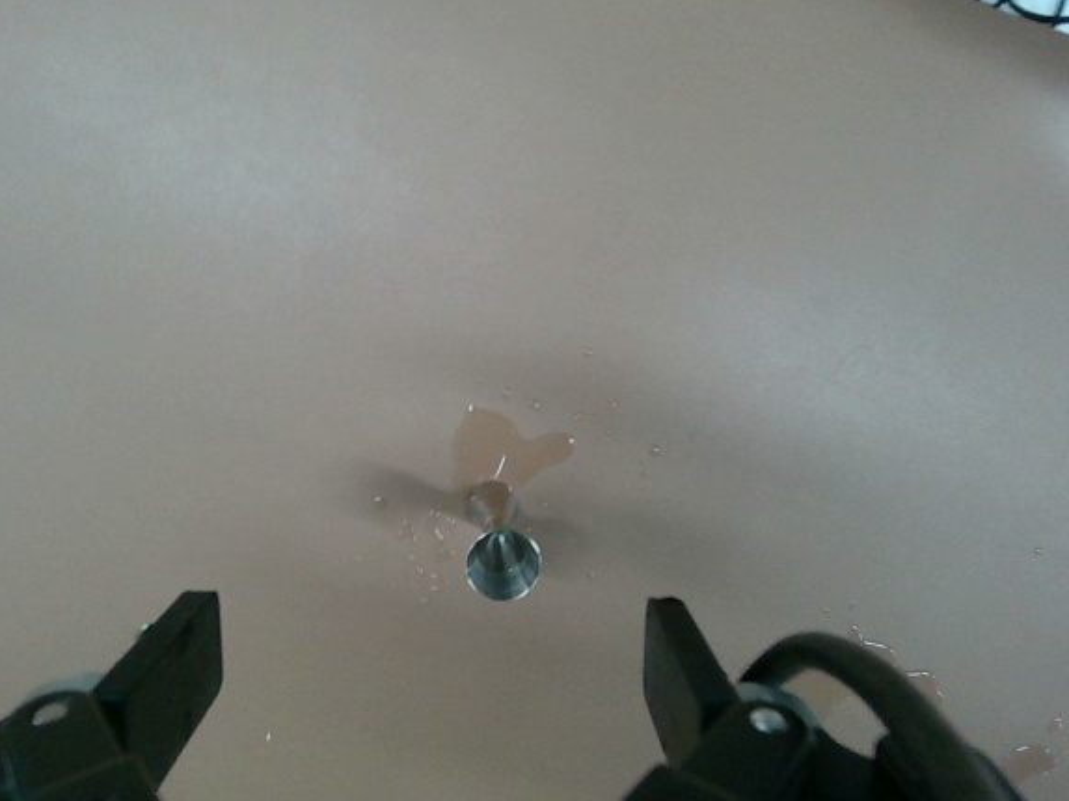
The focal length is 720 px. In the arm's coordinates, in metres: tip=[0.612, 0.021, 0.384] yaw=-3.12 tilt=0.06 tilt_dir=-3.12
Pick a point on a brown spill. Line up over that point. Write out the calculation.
Brown spill: at (492, 451)
Spot straight below the gripper: (433, 399)
Error right in the image ≈ 0.044 m
Error up in the image ≈ -0.043 m
Image right, in the arm's axes = (cos(yaw), sin(yaw)) = (cos(-3.12), sin(-3.12)) = (-1.000, -0.022)
Image up, in the arm's axes = (-sin(yaw), cos(yaw)) = (0.022, -1.000)
Move = error right × image right + error up × image up = 0.044 × (-1.000, -0.022) + (-0.043) × (0.022, -1.000) = (-0.045, 0.042) m
Goal = tip + move = (0.612, 0.021) + (-0.045, 0.042) = (0.567, 0.063) m
Distance to move = √((-0.045)² + 0.042²) = 0.062 m
Lined up already (within 0.02 m)? 0.062 ≥ 0.02, so no
